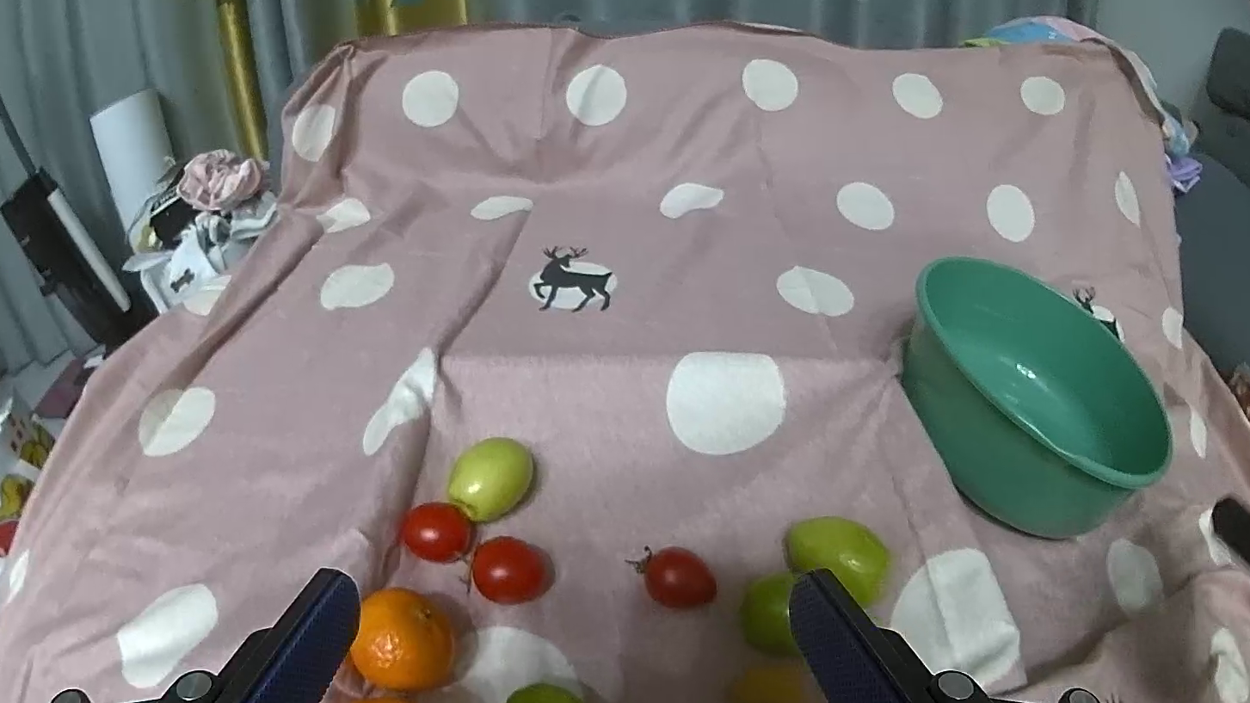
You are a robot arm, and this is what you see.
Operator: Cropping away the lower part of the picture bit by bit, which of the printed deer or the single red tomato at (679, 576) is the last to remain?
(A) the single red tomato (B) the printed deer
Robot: (B) the printed deer
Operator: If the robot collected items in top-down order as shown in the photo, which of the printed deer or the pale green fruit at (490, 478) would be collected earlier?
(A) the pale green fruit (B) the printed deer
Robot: (B) the printed deer
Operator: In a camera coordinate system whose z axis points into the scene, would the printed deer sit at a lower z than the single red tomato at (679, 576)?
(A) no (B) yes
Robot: (A) no
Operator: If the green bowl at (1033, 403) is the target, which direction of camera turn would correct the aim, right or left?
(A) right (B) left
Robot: (A) right
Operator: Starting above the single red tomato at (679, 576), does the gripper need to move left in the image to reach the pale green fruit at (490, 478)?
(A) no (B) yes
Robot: (B) yes
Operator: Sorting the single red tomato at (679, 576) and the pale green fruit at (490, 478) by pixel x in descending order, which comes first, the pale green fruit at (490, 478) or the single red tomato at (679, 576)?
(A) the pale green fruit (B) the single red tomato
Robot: (B) the single red tomato
